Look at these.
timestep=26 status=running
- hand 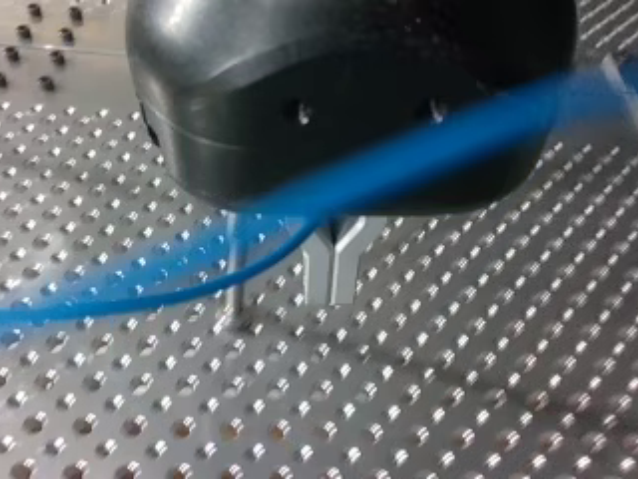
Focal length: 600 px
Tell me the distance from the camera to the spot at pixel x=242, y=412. about 0.25 m
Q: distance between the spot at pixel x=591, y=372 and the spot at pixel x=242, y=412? about 0.16 m
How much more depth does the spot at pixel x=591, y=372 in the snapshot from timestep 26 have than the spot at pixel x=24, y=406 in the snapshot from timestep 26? about 0.05 m
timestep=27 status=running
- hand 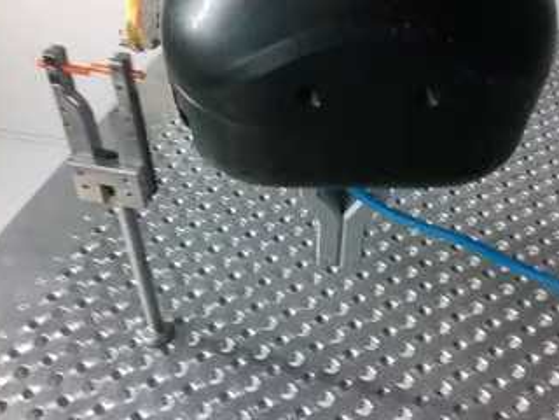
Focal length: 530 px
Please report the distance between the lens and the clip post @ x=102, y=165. about 0.22 m
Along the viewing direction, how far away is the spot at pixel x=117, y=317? about 0.31 m
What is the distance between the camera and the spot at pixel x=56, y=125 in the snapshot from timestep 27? about 1.54 m
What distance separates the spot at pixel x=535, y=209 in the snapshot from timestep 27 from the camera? about 0.39 m
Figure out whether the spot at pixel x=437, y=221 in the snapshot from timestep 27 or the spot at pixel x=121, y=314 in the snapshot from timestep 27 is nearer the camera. the spot at pixel x=121, y=314 in the snapshot from timestep 27
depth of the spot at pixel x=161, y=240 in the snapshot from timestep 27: about 0.36 m
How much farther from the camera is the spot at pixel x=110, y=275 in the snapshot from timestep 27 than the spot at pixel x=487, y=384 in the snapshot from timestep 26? 0.06 m
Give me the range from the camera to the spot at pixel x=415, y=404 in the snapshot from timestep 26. about 0.27 m
